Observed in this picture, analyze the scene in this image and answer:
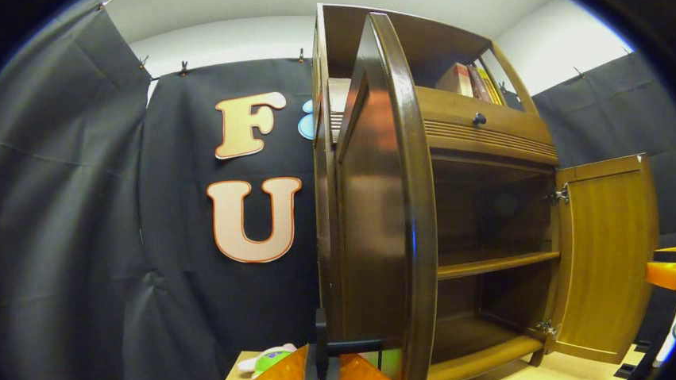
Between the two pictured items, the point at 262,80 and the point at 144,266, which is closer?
the point at 144,266

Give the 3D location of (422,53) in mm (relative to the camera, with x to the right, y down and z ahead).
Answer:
(305, -572, 762)

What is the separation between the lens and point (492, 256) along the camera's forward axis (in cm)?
53.9

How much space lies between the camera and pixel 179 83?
2.955 feet

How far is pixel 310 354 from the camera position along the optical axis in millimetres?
101

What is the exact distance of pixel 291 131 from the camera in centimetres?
88.6

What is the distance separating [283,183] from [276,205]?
8.8 cm

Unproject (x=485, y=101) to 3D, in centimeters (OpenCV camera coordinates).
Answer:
(32.9, -23.8, 47.2)

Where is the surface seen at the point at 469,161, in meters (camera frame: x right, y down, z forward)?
(0.244, -0.068, 0.427)

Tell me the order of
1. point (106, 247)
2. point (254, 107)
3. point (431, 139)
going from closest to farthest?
point (431, 139) → point (106, 247) → point (254, 107)

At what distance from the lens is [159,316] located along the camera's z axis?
606 millimetres

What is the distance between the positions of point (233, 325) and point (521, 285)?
1005 millimetres

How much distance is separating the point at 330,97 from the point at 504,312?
32.35 inches

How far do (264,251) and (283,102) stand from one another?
636mm

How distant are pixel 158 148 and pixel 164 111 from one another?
0.206m

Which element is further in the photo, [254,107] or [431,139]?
[254,107]

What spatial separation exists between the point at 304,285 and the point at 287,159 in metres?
0.497

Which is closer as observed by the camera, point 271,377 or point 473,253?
point 271,377

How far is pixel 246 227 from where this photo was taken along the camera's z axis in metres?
0.803

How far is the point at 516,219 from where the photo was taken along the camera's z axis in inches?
24.04

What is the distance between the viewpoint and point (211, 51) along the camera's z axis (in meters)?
1.014

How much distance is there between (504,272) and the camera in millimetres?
637

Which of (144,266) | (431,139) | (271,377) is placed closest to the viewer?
(271,377)
